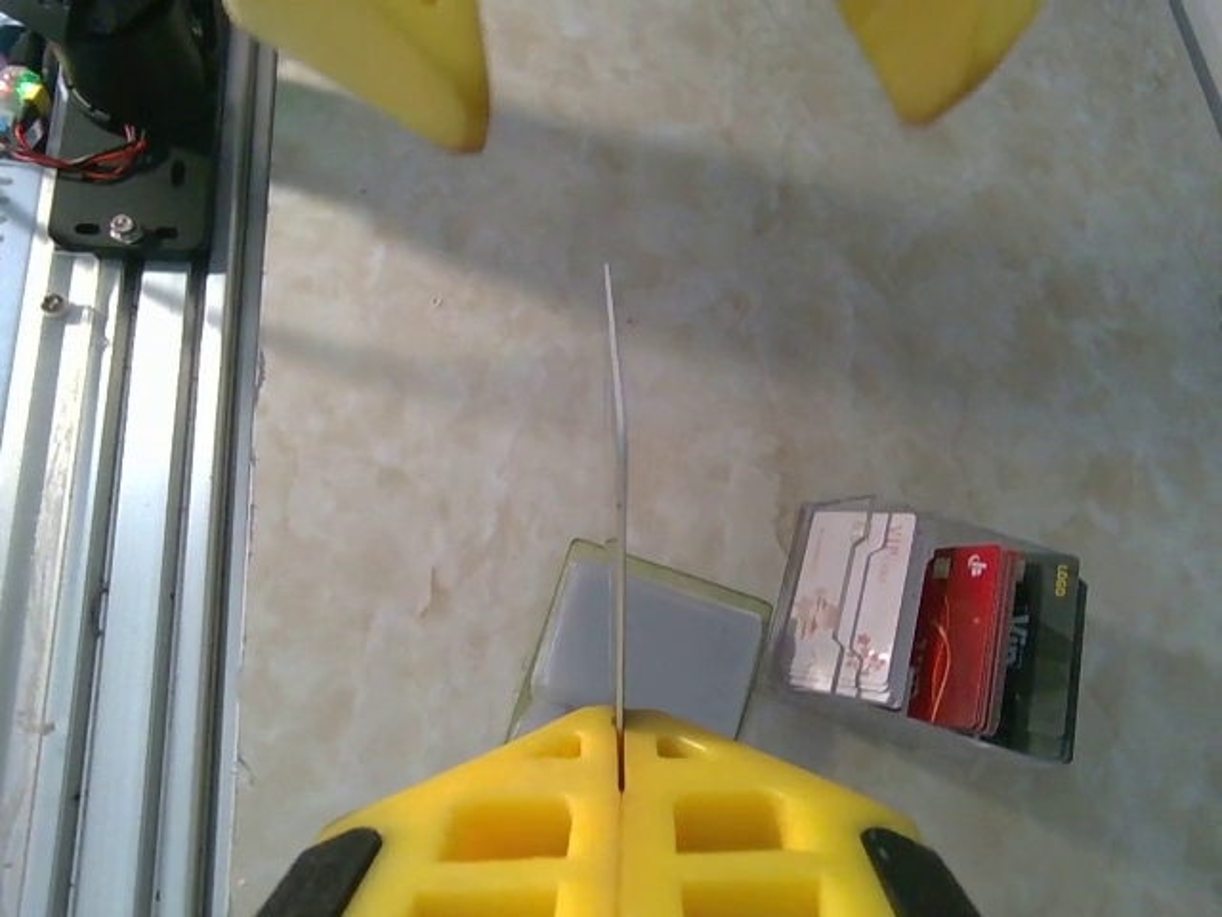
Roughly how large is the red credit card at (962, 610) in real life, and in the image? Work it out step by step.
Actual size ≈ 8.6 cm
Edge pixels: (950, 727), (970, 546)
Size in pixels = √((970 − 950)² + (727 − 546)²) = 182 px
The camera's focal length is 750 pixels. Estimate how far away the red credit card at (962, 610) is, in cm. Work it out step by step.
Distance from the camera = focal length × actual size / size in pixels = 750 × 8.6 / 182 = 35.4 cm
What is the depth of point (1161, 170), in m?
0.57
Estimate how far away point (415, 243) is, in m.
0.41
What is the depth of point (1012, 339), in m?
0.48
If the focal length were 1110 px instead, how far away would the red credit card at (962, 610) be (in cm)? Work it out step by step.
Distance from the camera = focal length × actual size / size in pixels = 1110 × 8.6 / 182 = 52.5 cm
